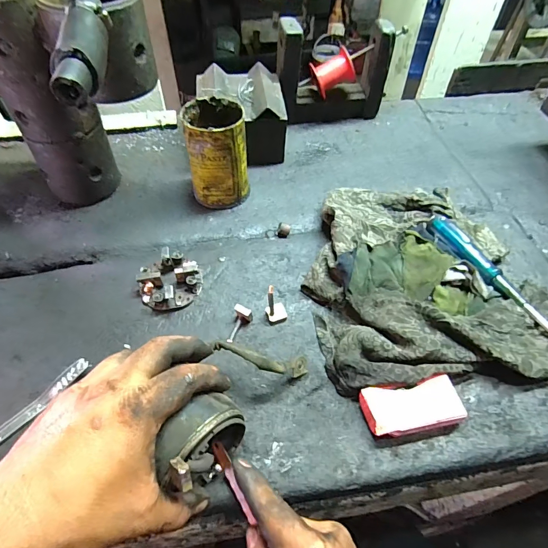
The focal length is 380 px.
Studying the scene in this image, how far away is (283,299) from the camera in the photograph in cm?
41.6

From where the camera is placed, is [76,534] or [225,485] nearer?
[76,534]

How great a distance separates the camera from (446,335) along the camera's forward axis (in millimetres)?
354

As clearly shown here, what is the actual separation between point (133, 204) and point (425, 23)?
948 mm

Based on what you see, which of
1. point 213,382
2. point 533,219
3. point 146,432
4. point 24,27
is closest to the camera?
point 146,432

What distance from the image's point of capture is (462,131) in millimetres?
627

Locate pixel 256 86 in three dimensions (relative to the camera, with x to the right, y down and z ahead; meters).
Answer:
(-0.024, -0.259, 0.518)

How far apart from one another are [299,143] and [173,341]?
41.0 centimetres

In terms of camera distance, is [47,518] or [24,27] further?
[24,27]

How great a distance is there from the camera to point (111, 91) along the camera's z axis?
0.362 metres

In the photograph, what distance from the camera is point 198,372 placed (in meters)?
0.272

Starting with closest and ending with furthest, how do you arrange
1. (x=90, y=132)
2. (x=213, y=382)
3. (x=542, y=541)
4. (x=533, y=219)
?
(x=213, y=382) < (x=90, y=132) < (x=533, y=219) < (x=542, y=541)

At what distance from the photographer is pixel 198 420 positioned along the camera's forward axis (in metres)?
0.260

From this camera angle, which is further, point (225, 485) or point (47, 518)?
point (225, 485)

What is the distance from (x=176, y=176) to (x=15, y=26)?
235 millimetres

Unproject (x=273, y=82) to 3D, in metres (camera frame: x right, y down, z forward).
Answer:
(0.000, -0.280, 0.547)

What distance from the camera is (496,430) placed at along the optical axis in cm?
32.7

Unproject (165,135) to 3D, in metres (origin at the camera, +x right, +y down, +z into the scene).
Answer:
(-0.169, -0.218, 0.588)

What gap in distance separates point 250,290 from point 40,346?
0.734 ft

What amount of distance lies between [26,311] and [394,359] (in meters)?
0.385

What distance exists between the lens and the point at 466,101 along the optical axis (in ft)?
2.198

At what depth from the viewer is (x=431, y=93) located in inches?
30.90

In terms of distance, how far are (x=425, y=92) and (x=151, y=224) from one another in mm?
649
